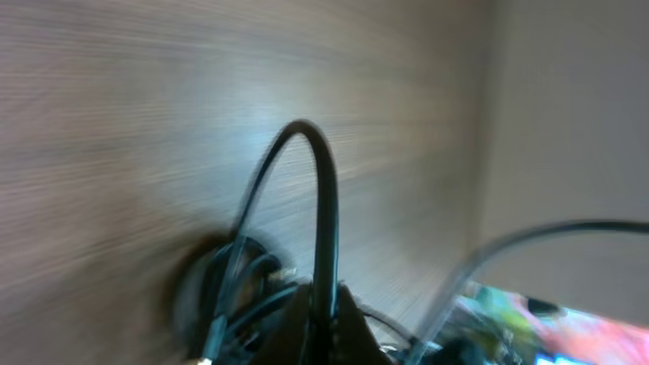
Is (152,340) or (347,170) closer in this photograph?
(152,340)

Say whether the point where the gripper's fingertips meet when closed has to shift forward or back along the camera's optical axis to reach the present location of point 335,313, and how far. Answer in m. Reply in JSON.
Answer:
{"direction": "back", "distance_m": 0.022}

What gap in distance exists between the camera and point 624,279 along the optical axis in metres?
0.686

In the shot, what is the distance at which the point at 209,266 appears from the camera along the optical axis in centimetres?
20.4

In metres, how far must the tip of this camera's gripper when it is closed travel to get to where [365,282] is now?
0.313

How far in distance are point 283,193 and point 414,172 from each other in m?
0.248

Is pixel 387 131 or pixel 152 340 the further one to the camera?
pixel 387 131

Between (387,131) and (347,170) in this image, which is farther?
(387,131)

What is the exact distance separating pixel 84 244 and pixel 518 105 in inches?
33.08

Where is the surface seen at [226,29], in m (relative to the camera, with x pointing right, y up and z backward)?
(-0.059, 0.092, -0.197)

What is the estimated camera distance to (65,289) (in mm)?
153

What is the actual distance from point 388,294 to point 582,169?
1.810 feet

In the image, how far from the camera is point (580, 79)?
670 millimetres

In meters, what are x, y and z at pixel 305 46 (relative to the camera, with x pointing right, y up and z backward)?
(-0.015, 0.105, -0.251)

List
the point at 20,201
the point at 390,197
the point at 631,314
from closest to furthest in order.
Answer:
the point at 20,201, the point at 390,197, the point at 631,314

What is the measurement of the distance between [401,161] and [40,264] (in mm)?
355

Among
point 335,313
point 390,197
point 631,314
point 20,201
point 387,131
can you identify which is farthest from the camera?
point 631,314

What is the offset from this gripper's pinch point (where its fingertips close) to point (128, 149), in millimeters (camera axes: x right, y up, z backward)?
(-98, 51, -70)

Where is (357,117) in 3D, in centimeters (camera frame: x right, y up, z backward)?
(3.1, 6.5, -32.1)

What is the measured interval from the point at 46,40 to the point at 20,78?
0.062ft

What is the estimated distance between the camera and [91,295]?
162 millimetres

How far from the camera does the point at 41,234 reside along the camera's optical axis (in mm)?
143

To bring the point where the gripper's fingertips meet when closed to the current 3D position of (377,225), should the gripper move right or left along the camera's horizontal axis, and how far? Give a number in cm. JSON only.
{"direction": "right", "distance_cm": 6.3}

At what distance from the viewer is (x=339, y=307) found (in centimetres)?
7.6

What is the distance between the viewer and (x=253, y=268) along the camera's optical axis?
23.0 centimetres

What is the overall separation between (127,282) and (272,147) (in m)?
0.122

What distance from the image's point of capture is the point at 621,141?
64.8cm
